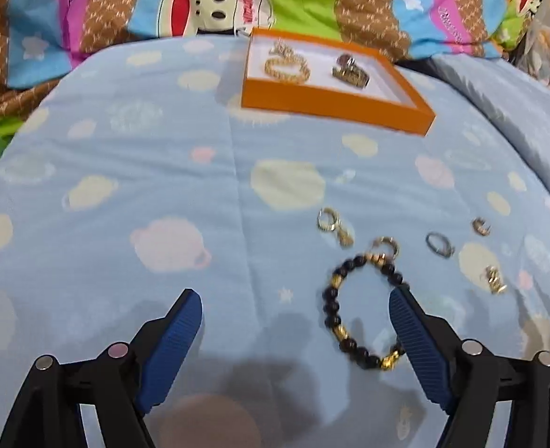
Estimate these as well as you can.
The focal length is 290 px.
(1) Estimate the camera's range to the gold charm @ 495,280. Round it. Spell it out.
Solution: Seventeen centimetres.
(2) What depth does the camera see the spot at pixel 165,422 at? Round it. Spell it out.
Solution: Eleven centimetres.
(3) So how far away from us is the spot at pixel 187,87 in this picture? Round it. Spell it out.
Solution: Twenty-eight centimetres.
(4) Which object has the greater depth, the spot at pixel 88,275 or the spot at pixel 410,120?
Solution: The spot at pixel 410,120.
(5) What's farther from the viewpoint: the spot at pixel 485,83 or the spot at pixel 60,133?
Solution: The spot at pixel 485,83.
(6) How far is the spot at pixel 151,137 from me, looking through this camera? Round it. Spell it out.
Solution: Twenty-two centimetres.
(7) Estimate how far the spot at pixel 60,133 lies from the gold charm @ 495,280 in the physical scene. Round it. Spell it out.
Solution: Forty centimetres.
